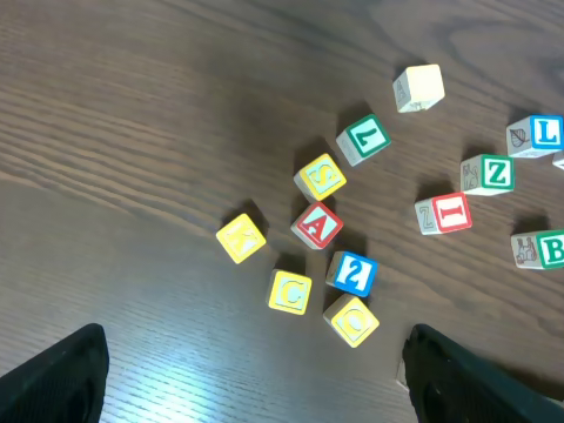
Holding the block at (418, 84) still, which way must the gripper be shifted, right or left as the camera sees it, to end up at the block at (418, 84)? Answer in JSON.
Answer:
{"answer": "right"}
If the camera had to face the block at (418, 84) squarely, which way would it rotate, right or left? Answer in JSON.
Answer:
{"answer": "right"}
